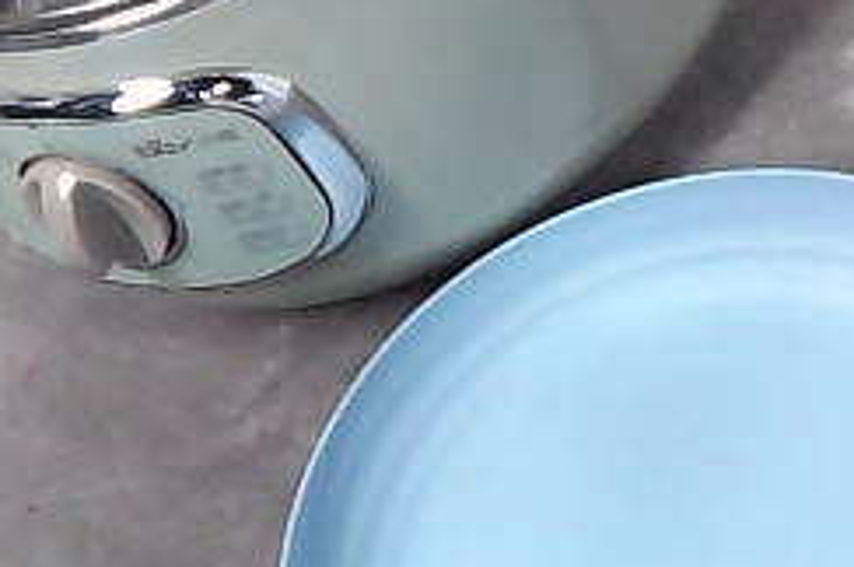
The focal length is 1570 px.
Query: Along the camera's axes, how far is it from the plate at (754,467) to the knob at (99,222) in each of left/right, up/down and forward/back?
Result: left by 6.1 in, up by 2.3 in and forward by 0.3 in
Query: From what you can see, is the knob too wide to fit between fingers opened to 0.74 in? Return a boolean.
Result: true
